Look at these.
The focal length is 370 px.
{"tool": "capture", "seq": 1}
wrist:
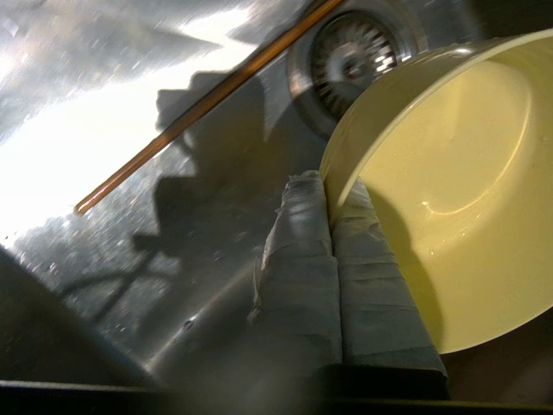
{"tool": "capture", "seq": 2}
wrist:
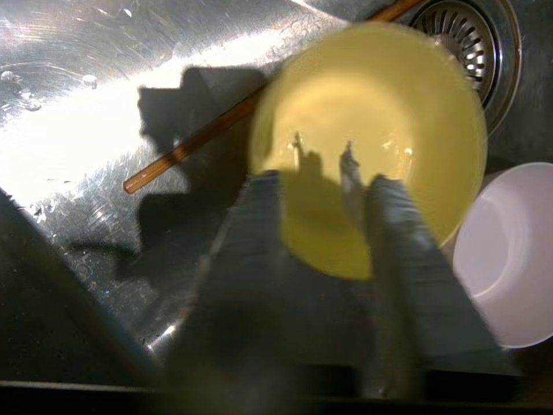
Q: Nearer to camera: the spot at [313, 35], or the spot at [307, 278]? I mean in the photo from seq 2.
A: The spot at [313, 35]
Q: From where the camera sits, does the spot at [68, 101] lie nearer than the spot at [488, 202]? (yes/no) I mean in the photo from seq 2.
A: Yes
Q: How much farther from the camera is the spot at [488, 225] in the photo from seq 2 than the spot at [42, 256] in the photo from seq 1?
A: 37mm
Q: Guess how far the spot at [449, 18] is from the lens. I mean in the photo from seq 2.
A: About 222mm
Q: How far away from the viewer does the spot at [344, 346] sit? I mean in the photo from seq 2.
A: About 251mm
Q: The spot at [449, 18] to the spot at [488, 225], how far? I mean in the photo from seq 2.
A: About 141mm
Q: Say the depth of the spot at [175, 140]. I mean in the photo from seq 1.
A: About 240mm
